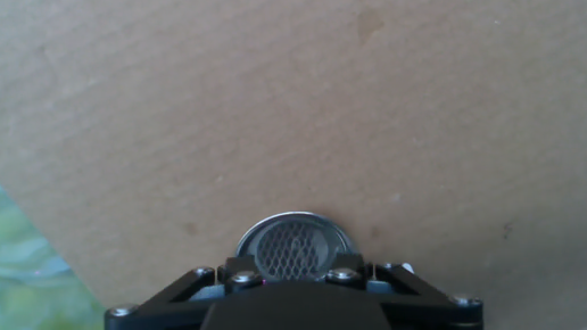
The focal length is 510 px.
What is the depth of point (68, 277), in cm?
27.0
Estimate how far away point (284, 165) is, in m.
0.246
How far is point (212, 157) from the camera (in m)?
0.241
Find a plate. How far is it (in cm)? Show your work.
Location: (294, 242)
Opposite edges: (238, 247), (351, 244)
Size in the image = √((351 − 238)² + (247 − 244)²) = 113 px
Actual size ≈ 5.7 cm
Distance from the camera = focal length × actual size / size in the image = 510 × 5.7 / 113 = 25.7 cm
